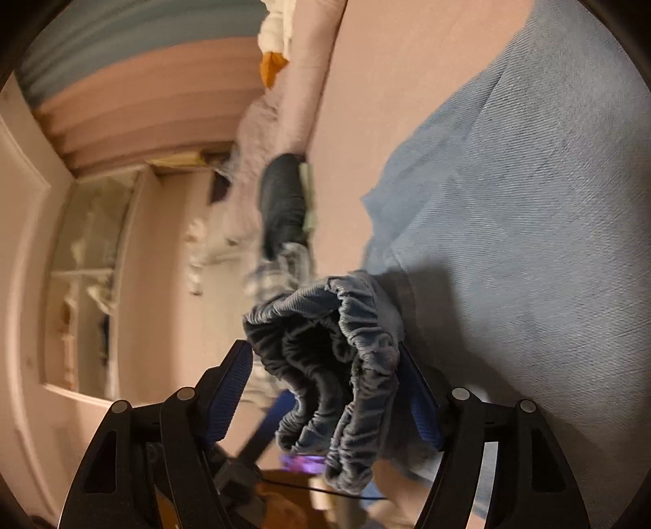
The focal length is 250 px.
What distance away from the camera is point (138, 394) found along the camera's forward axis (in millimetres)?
1086

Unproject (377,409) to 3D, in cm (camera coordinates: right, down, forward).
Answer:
(2.2, 5.4, 9.3)

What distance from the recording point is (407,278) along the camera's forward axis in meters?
0.137

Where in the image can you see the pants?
(529, 224)

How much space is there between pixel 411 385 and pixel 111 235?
1.668 metres

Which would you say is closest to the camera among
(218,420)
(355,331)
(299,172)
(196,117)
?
(218,420)

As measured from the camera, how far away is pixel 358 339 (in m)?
0.098

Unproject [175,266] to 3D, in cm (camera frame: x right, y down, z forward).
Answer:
(-93.2, -7.9, 136.1)

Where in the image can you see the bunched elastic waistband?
(337, 358)

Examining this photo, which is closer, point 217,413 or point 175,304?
point 217,413

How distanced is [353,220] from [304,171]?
1.132 ft

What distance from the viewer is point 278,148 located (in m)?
0.581

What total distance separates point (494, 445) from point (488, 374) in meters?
0.033

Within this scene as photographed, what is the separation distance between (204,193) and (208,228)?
0.375 m

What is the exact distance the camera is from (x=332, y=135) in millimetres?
348

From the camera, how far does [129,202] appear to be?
1.156 metres

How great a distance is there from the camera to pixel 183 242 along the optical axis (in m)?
1.395

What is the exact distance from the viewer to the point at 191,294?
1.326 m

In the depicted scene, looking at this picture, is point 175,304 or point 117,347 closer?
point 117,347
